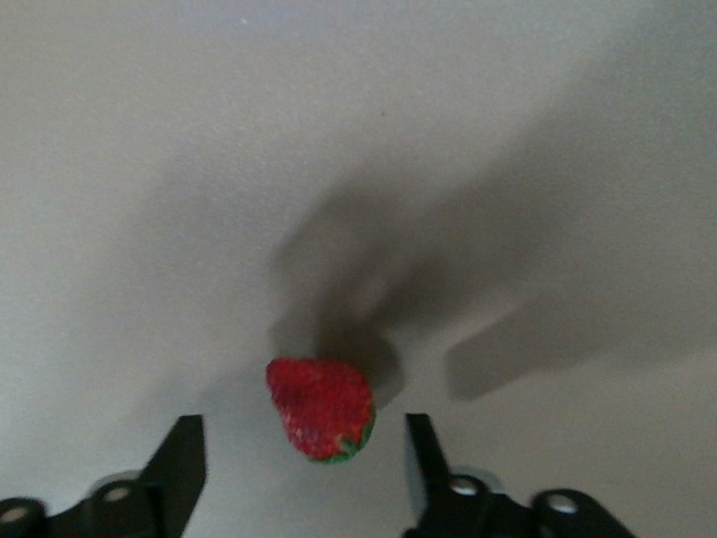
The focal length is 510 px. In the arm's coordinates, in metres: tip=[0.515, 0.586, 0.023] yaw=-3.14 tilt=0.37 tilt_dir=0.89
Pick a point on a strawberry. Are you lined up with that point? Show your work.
Strawberry: at (321, 410)
Where the gripper would land: (318, 402)
Offset right in the picture ≈ 0.008 m
Offset up in the picture ≈ 0.018 m
Picture right, in the arm's axes = (cos(yaw), sin(yaw)) = (cos(-3.14), sin(-3.14)) = (-1.000, -0.002)
Picture up, in the arm's axes = (-sin(yaw), cos(yaw)) = (0.002, -1.000)
Move = offset right · picture right + offset up · picture up = 0.008 · (-1.000, -0.002) + 0.018 · (0.002, -1.000) = (-0.008, -0.018) m
Target = tip + move = (0.515, 0.586) + (-0.008, -0.018) = (0.507, 0.568) m
Distance to move = √((-0.008)² + (-0.018)²) = 0.01970 m
Lined up (within 0.02 m)? 0.01970 < 0.02, so yes
